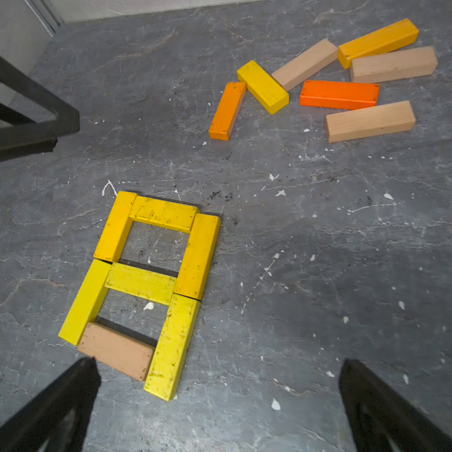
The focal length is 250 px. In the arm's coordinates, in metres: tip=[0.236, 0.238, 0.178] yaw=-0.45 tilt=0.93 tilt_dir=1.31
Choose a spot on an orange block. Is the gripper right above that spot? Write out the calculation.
Orange block: at (332, 95)
Spot straight below the gripper: (266, 360)
Error right in the picture ≈ 0.103 m
Error up in the picture ≈ 0.283 m
Picture right, in the arm's axes = (cos(yaw), sin(yaw)) = (cos(-0.45), sin(-0.45)) = (0.900, -0.435)
Picture up, in the arm's axes = (-sin(yaw), cos(yaw)) = (0.435, 0.900)
Move = error right × picture right + error up × picture up = 0.103 × (0.900, -0.435) + 0.283 × (0.435, 0.900) = (0.216, 0.210) m
New position = tip + move = (0.236, 0.238) + (0.216, 0.210) = (0.452, 0.448) m
Distance to move = √(0.216² + 0.210²) = 0.301 m
Lined up (within 0.02 m)? 0.301 ≥ 0.02, so no
